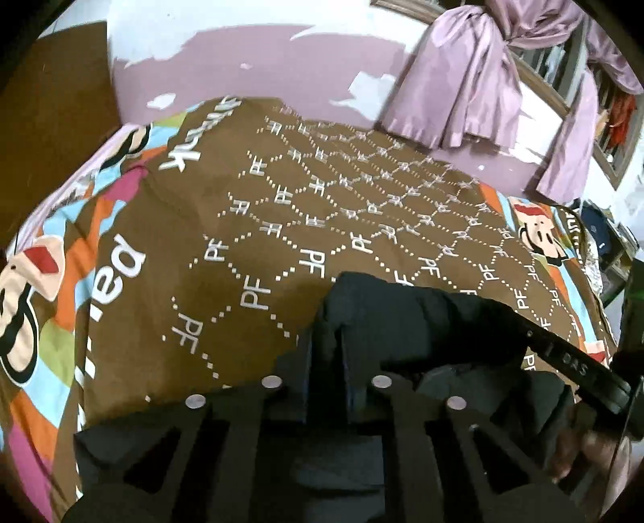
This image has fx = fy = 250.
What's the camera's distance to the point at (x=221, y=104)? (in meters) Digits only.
0.445
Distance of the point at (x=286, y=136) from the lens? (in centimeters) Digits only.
40.0
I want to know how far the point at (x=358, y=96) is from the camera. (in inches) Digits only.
24.1
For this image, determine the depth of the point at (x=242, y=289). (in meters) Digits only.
0.214
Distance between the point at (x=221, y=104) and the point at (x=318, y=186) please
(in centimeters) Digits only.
34.4
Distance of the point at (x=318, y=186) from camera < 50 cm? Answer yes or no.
Yes
